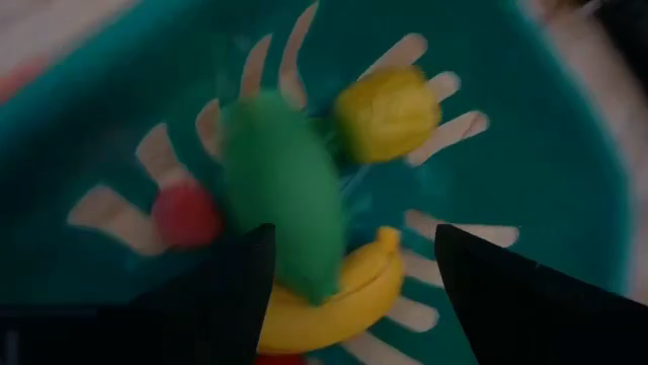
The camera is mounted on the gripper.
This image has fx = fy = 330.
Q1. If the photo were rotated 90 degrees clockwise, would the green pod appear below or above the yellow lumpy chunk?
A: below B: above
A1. B: above

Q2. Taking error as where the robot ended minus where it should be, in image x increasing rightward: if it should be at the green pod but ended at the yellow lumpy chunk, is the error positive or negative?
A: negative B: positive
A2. B: positive

